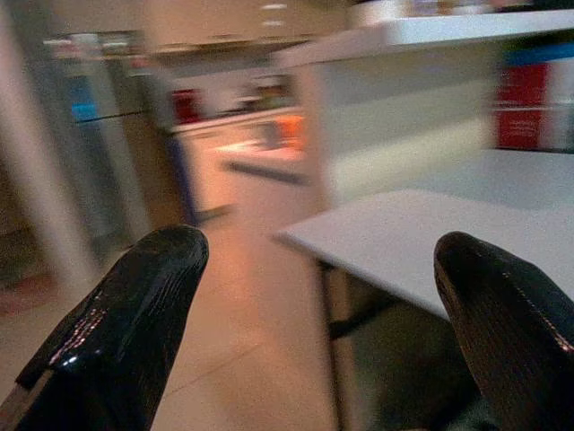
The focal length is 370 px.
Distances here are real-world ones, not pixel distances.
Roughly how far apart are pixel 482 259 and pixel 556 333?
0.021 meters

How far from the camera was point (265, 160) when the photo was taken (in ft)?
3.102

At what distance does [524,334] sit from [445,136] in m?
0.927

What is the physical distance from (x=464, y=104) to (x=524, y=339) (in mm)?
982

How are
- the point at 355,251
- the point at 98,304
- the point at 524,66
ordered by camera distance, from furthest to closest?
the point at 524,66, the point at 355,251, the point at 98,304

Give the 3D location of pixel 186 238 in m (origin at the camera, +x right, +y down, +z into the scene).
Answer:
(-0.025, 0.006, 0.087)

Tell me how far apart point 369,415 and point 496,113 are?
2.798 feet

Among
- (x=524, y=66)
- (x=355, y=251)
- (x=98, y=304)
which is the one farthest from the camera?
(x=524, y=66)

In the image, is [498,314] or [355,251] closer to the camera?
[498,314]

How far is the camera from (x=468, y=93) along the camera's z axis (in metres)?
0.916

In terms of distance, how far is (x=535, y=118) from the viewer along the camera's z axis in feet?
2.930

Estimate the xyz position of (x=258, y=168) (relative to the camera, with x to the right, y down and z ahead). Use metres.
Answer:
(-0.087, -0.128, 1.005)

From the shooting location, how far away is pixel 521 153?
0.875 meters

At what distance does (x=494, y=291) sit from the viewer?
0.245 feet

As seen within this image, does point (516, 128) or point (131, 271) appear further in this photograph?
point (516, 128)

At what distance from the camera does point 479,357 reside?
3.15 inches

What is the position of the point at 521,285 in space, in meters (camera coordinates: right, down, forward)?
(0.044, 0.013, 0.069)

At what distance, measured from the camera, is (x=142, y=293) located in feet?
0.216

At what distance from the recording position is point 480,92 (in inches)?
36.90

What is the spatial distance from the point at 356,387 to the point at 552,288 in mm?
922

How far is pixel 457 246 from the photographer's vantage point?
91 mm

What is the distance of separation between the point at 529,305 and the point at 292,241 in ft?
1.795

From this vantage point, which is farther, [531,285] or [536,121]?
[536,121]
